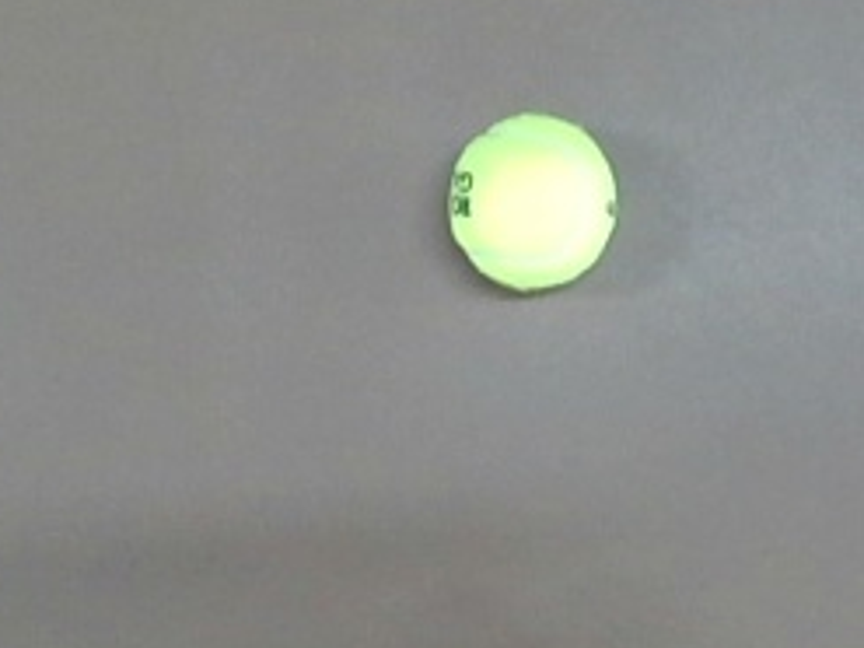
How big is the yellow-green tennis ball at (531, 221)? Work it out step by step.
Actual size: about 6.6 cm
Edges: (531, 117), (531, 288)
Size in the image = 288 - 117 = 171 px
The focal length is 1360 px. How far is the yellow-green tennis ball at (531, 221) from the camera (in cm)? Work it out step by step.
Distance = focal length * actual size / size in the image = 1360 * 6.6 / 171 = 52.5 cm
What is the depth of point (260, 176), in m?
0.571
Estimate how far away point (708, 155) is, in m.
0.571
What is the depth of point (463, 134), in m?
0.570
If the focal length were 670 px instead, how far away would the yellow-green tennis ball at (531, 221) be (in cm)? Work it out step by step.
Distance = focal length * actual size / size in the image = 670 * 6.6 / 171 = 25.9 cm
